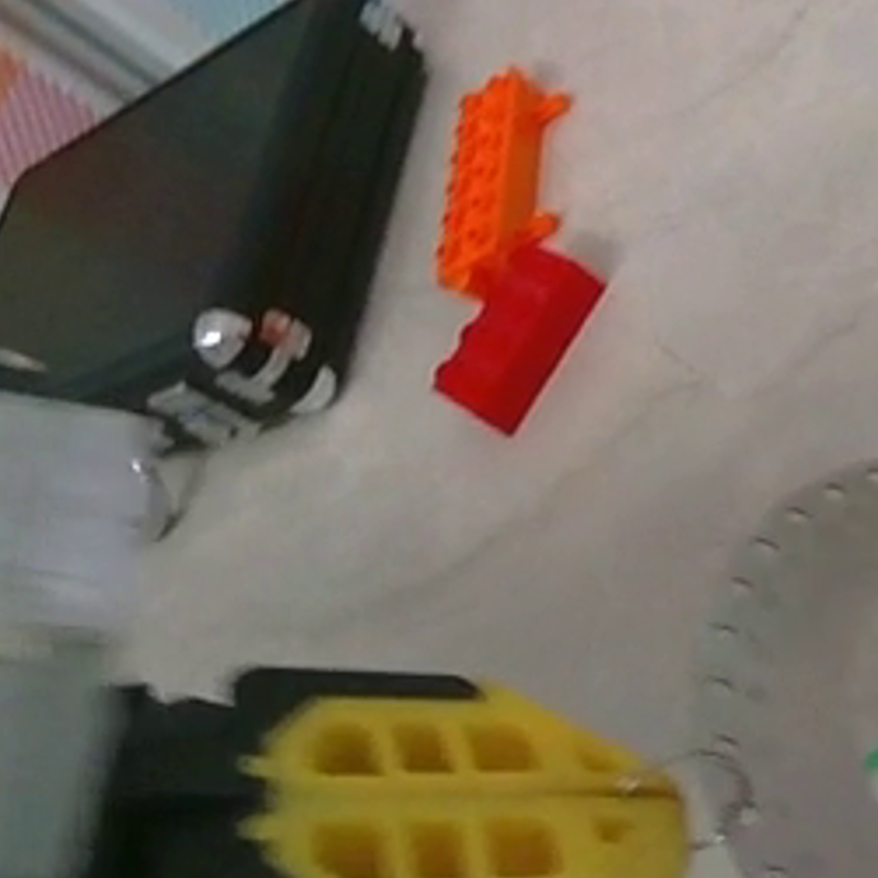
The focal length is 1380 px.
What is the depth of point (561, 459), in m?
0.452
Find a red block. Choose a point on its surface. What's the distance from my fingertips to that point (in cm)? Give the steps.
Where the fingertips would meet: at (617, 813), depth ≈ 9.3 cm
Red block: at (536, 306), depth ≈ 47.2 cm
Ahead = object depth - fingertip depth = 47.2 - 9.3 = 37.9 cm
Right of the fingertips ≈ -2.2 cm
Down from the fingertips ≈ -3.1 cm
Distance = √(ahead² + right² + down²) = √(37.9² + (-2.2)² + (-3.1)²) = 38.1 cm
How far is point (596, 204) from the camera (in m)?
0.513
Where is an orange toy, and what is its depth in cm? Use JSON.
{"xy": [491, 218], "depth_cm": 52.0}
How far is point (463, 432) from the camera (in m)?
0.497
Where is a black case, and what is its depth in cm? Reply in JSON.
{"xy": [180, 264], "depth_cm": 57.2}
